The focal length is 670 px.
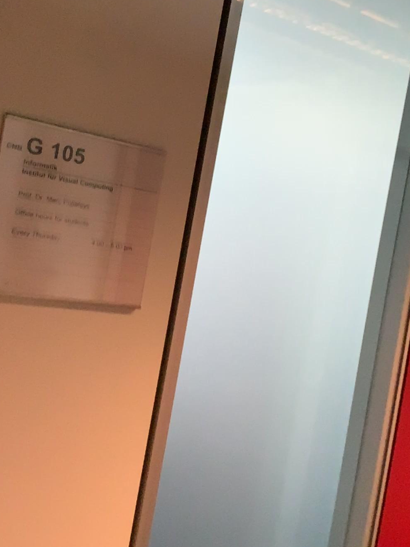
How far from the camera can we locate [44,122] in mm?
801

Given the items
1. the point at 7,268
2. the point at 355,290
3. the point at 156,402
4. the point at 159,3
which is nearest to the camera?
the point at 7,268

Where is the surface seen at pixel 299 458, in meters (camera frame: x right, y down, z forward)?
(0.17, 0.33, 1.20)

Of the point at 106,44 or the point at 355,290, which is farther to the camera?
the point at 355,290

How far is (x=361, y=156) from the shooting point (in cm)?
121

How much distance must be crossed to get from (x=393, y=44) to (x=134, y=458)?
854 mm

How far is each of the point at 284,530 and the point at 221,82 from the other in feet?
2.55

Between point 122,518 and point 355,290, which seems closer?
point 122,518

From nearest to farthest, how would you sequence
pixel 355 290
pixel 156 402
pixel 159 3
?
pixel 159 3, pixel 156 402, pixel 355 290

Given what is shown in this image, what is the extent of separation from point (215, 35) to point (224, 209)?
62.1 inches

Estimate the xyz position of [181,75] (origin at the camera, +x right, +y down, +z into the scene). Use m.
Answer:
(-0.03, -0.27, 0.88)

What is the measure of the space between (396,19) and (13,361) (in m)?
0.90

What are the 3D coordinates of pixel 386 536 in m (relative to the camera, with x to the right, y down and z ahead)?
(0.33, 0.47, 1.22)

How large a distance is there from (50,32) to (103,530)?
0.64m

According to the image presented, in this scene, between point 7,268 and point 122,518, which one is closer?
point 7,268

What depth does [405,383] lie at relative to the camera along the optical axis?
1.19 metres

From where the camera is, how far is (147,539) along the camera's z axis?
98cm

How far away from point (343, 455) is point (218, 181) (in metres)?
1.38

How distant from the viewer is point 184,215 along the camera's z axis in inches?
36.1

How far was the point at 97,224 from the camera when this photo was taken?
2.78 ft

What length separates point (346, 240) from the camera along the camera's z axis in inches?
47.5

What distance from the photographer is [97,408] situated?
888mm

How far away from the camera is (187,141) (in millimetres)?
902
